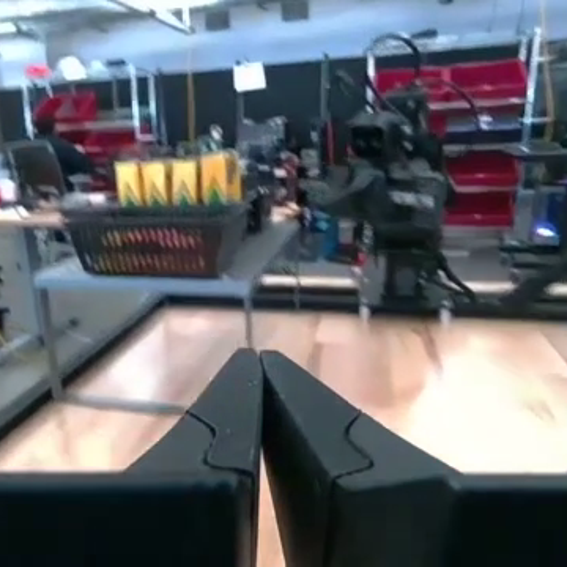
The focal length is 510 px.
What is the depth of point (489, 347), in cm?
60.7
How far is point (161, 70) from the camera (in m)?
4.621
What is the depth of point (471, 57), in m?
3.886
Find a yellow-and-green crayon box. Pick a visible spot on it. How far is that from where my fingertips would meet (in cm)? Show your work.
Where the fingertips would meet: pixel (261, 377), depth ≈ 11.0 cm
Yellow-and-green crayon box: pixel (155, 167), depth ≈ 55.2 cm
Forward = object depth - fingertip depth = 55.2 - 11.0 = 44.2 cm
Right of the fingertips ≈ -7.3 cm
Down from the fingertips ≈ -14.9 cm
Distance = √(forward² + right² + down²) = √(44.2² + (-7.3)² + (-14.9)²) = 47.2 cm
